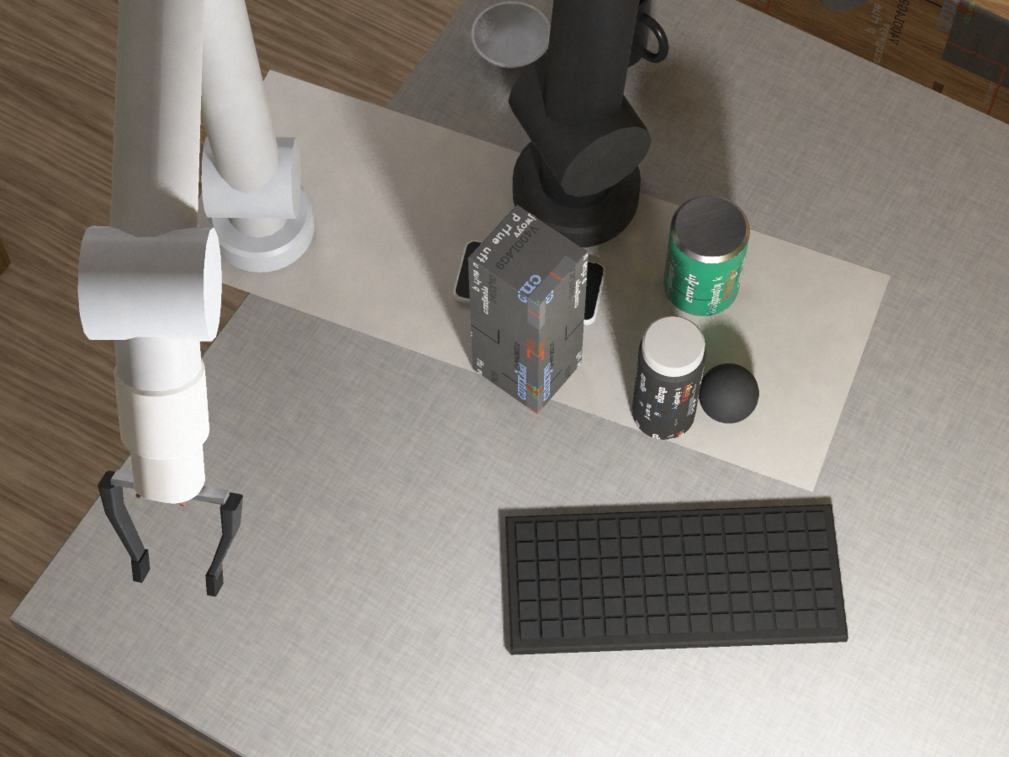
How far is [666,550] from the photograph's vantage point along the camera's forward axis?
181.9cm

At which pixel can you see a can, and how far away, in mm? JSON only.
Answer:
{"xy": [705, 255], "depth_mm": 1852}

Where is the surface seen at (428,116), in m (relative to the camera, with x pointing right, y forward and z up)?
(-0.078, 2.057, 0.269)

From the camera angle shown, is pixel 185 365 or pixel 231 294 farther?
pixel 231 294

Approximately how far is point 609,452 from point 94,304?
0.669 metres

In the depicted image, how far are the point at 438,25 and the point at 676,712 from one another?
5.705 ft

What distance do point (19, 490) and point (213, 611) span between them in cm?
115.4

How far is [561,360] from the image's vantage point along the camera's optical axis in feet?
6.108

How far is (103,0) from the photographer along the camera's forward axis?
327.9cm

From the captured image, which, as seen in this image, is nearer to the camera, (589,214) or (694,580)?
(694,580)

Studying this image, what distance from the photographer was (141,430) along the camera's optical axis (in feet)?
4.628

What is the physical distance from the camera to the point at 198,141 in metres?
1.394

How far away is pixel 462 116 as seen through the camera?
2057 mm

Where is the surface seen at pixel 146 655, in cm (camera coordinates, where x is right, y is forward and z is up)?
(-32.0, 179.4, -24.8)

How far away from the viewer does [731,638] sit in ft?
5.852

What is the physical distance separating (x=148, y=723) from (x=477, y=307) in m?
1.157

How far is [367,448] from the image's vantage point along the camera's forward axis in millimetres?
1886

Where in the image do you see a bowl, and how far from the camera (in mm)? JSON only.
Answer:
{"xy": [511, 34], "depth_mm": 2099}

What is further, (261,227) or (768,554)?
(261,227)
